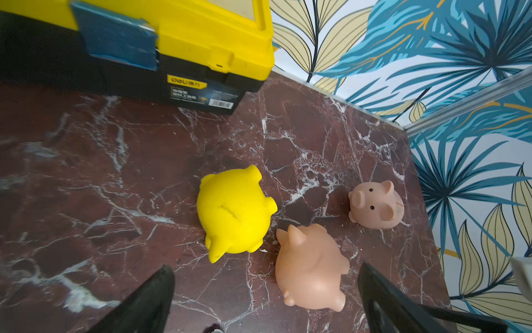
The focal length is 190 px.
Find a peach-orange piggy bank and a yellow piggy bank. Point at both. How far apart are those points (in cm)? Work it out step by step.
Peach-orange piggy bank: at (311, 265), depth ~ 27.0 cm
Yellow piggy bank: at (235, 209), depth ~ 23.9 cm
Difference across the image ~ 13.3 cm
Depth difference = 27.0 - 23.9 = 3.1 cm
Distance = sqrt(difference across the image**2 + depth difference**2) = sqrt(13.3**2 + 3.1**2) = 13.7 cm
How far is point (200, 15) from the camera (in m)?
0.197
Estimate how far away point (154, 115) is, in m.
0.318
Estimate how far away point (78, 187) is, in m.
0.248
